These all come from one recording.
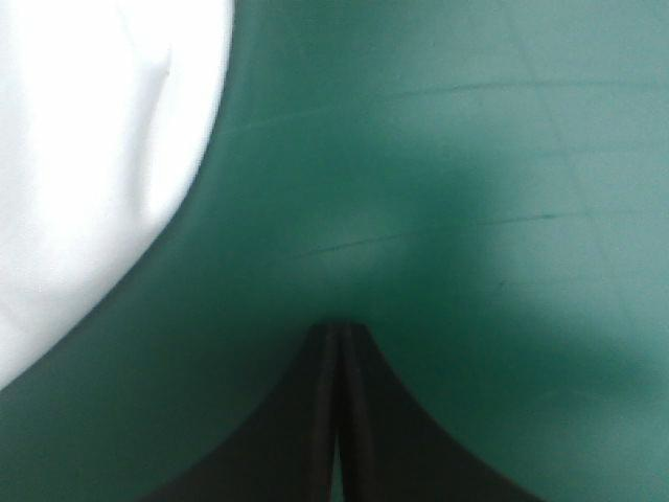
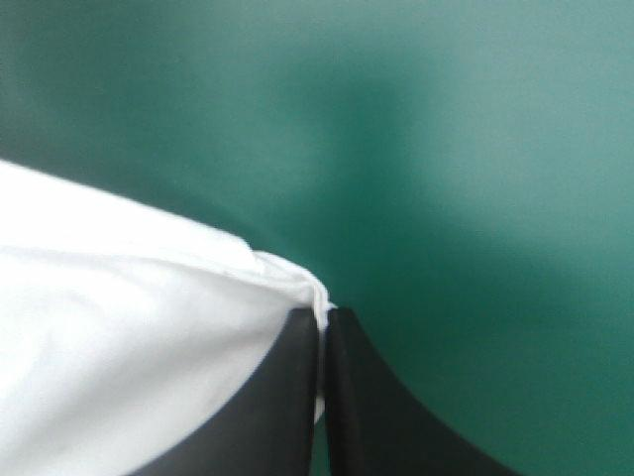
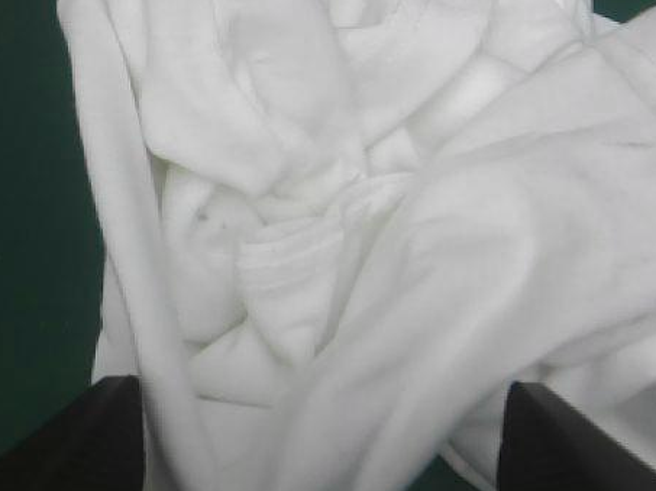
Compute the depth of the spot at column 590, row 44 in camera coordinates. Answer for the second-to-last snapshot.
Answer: approx. 0.103 metres
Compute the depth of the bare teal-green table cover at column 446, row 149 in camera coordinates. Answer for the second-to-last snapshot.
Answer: approx. 0.112 metres
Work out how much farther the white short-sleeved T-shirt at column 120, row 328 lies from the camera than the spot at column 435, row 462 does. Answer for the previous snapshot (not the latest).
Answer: approx. 0.063 metres
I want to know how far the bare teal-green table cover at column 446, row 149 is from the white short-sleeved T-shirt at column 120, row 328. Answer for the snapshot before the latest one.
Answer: approx. 0.092 metres
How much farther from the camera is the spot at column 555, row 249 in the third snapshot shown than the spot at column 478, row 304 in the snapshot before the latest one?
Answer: 0.021 metres
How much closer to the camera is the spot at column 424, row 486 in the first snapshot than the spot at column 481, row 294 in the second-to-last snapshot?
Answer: 0.059 metres
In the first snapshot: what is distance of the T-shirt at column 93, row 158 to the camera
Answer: approx. 0.118 metres
